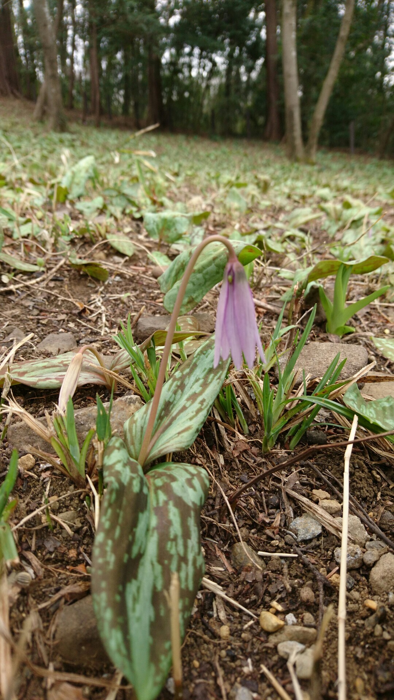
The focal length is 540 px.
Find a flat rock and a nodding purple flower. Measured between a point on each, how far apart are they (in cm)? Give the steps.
Flat rock: pixel (81, 423), depth ≈ 29.8 cm
Nodding purple flower: pixel (235, 319), depth ≈ 23.3 cm
Difference across the image ≈ 9.7 cm
Depth difference = 29.8 - 23.3 = 6.5 cm
Total distance = sqrt(difference across the image^2 + depth difference^2) = sqrt(9.7^2 + 6.5^2) = 11.7 cm
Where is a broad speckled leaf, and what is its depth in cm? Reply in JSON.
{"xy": [180, 405], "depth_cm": 27.8}
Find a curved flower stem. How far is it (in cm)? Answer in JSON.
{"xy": [170, 340], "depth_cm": 24.1}
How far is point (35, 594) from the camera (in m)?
0.23
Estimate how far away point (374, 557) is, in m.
0.26
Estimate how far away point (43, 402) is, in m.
0.33
